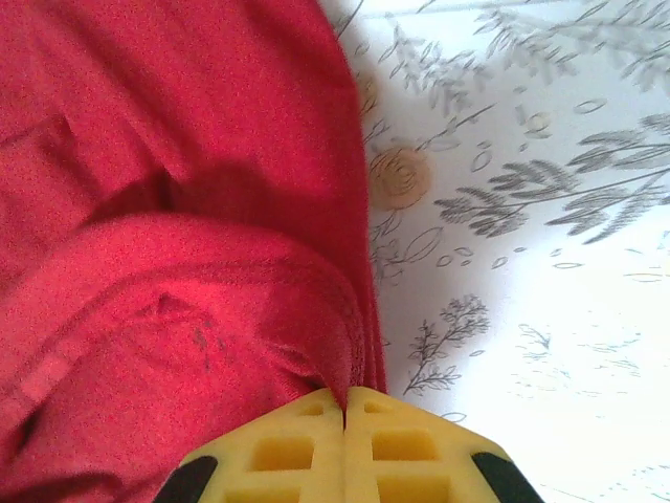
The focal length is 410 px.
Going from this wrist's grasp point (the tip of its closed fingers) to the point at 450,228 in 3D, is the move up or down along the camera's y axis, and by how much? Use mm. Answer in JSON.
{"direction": "up", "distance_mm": 45}

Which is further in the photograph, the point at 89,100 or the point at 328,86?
the point at 89,100

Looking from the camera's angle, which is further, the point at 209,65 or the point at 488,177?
the point at 209,65

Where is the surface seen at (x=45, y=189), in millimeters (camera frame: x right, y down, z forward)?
(-159, -34, 220)

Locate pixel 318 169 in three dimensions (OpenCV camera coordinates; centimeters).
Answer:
(-0.8, -3.3, 16.3)

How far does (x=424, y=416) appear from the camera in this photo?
0.246 ft

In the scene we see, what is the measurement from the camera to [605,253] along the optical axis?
0.473 feet

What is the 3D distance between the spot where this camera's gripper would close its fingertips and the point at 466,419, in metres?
0.103

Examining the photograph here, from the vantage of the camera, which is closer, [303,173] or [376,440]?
[376,440]

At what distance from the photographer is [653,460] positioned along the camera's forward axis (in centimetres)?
14.5

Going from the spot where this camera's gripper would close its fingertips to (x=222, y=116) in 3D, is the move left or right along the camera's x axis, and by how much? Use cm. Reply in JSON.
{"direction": "left", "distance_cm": 5.4}

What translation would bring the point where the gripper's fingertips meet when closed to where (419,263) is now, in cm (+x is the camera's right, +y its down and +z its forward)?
(3.3, -3.0, 8.1)

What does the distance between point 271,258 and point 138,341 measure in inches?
3.85

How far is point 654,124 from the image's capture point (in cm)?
13.4

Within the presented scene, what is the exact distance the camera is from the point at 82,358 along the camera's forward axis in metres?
0.222

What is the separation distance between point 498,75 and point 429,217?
59mm

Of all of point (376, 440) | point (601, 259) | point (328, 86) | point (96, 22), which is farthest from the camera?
point (96, 22)

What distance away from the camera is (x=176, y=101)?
192mm

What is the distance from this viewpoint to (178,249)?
0.185m

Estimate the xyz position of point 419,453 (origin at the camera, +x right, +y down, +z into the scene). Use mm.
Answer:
(14, 36, 72)

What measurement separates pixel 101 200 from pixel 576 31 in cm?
22.3

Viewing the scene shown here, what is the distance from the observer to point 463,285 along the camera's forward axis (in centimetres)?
16.7

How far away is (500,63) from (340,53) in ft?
0.211

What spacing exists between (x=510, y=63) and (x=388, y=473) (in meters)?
0.148

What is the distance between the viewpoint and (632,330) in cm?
14.3

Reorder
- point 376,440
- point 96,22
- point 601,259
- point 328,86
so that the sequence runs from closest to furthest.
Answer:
point 376,440 < point 601,259 < point 328,86 < point 96,22

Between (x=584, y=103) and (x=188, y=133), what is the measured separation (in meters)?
0.165
